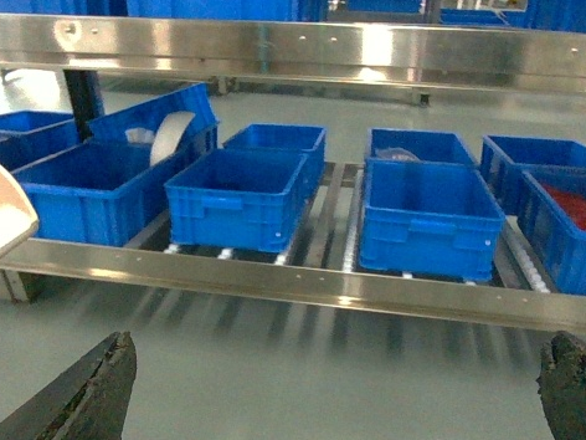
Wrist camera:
(1) I want to know how far the shelf rail at <378, 290> is from the camera. Round it.
Solution: Depth: 118 centimetres.
(2) How far is the surface at <431, 234> from me, looking through this camera? Round it.
Solution: It's 116 centimetres away.
(3) What's the as-the-crow-flies distance from the shelf rail at <378, 290> to the surface at <299, 216>? Round it.
Solution: Around 40 centimetres.
